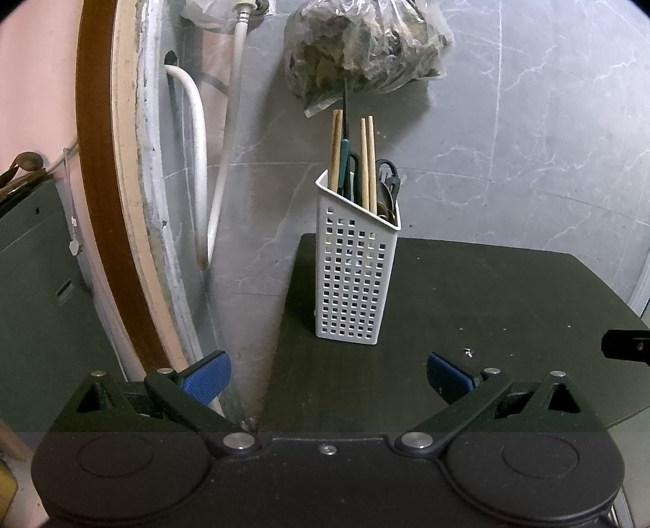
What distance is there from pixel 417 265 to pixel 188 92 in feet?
1.53

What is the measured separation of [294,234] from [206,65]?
39.0 centimetres

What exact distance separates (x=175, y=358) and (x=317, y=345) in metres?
0.45

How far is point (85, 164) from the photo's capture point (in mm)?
380

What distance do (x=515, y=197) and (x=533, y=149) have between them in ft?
0.38

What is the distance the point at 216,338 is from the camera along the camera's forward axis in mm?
766

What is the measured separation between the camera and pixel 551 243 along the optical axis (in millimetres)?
595

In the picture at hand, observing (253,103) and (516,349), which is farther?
(253,103)

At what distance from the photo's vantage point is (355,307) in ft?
1.01

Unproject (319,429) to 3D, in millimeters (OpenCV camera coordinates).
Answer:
(-7, 128, 237)

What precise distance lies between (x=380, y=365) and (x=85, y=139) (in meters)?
0.57

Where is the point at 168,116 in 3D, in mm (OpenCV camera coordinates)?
(-286, -290, 438)

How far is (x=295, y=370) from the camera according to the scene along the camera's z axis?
0.29 m

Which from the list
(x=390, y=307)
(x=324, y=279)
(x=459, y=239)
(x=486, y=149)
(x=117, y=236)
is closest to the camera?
(x=324, y=279)

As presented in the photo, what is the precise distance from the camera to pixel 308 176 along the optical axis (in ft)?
1.81

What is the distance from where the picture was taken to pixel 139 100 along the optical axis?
0.36 m

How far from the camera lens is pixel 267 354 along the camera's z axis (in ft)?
2.59

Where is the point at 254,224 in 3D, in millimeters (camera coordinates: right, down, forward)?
(-149, -108, 601)

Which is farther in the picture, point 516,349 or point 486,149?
point 486,149

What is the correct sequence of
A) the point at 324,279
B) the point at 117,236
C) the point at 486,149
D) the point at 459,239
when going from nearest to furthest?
1. the point at 324,279
2. the point at 117,236
3. the point at 486,149
4. the point at 459,239

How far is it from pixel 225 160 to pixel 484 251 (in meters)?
0.53

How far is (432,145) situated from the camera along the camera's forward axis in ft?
1.67

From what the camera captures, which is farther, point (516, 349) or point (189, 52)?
point (189, 52)
